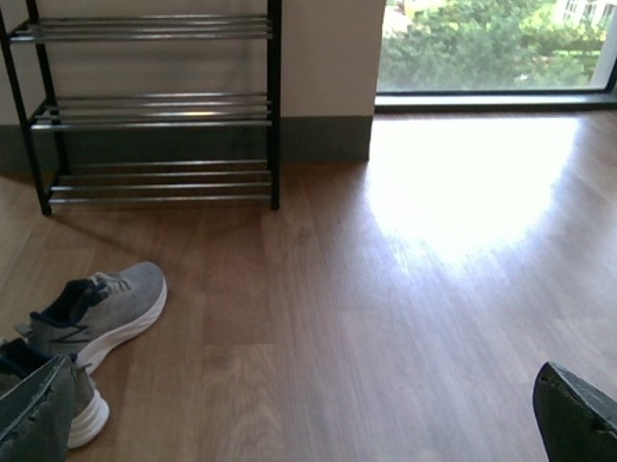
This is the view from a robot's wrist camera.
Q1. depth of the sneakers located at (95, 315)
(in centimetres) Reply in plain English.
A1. The distance from the camera to the sneakers located at (95, 315) is 73.8 cm.

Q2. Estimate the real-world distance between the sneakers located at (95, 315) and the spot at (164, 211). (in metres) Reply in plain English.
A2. From the sneakers located at (95, 315) to the spot at (164, 211) it is 0.394 m.

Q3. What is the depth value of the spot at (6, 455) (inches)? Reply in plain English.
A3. The spot at (6, 455) sits 2.8 in from the camera.

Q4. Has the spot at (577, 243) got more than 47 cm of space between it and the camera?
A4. Yes.

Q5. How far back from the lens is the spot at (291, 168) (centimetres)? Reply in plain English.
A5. The spot at (291, 168) appears at a camera distance of 129.5 cm.

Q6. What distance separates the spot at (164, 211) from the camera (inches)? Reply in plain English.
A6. Along the camera's viewing axis, the spot at (164, 211) is 43.3 in out.

